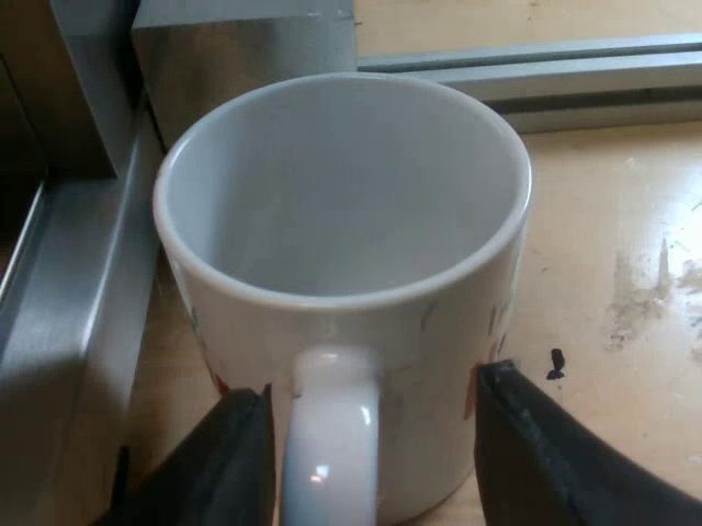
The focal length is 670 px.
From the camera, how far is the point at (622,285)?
About 247 millimetres.

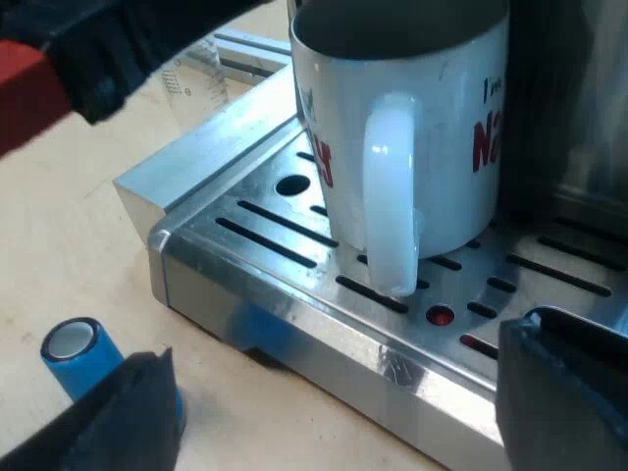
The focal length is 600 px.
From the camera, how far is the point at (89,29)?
About 133 millimetres.

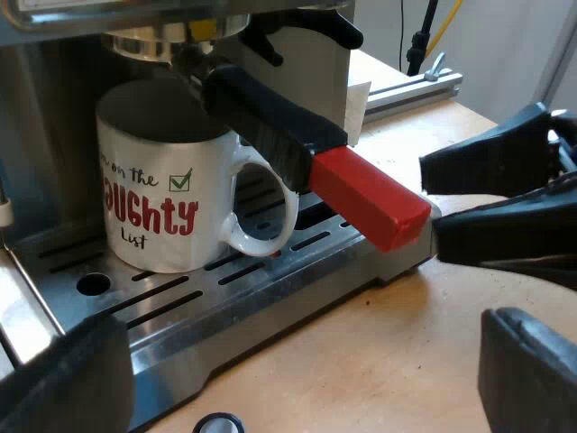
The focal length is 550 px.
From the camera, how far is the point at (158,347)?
About 302 millimetres.

